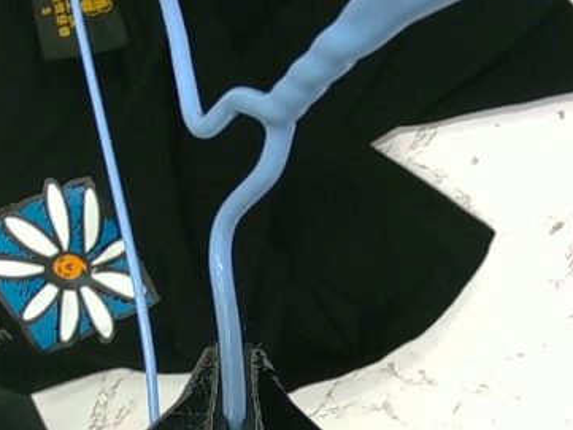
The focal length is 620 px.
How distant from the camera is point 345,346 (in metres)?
0.37

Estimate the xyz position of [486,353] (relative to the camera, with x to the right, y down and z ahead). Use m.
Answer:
(0.138, 0.096, 0.431)

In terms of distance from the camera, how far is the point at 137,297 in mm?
309

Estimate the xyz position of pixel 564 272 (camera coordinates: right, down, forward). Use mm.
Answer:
(195, 41, 446)

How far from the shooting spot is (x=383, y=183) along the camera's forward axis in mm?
388

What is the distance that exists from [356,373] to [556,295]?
158 millimetres

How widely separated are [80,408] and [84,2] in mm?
221

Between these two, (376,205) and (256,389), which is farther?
(376,205)

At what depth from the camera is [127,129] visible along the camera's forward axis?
301 mm

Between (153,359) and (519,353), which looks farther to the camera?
(519,353)

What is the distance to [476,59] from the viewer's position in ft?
1.27

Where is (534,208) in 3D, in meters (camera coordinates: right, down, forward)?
(0.168, -0.003, 0.435)

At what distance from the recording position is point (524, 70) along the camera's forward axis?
404 mm

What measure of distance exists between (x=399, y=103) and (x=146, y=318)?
0.638ft

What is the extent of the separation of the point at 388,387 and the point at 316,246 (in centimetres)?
11.4

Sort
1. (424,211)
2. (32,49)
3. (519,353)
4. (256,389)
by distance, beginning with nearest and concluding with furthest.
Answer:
(256,389), (32,49), (424,211), (519,353)

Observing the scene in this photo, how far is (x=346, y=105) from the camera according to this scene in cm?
36.7

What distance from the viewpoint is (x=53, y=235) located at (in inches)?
11.97

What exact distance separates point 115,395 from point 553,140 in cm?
33.2

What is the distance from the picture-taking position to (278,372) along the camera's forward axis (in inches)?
14.04

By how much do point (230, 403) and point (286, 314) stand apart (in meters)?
0.25

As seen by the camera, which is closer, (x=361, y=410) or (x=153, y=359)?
(x=153, y=359)

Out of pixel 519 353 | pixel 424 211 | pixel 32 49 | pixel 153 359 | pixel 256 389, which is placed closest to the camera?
pixel 256 389
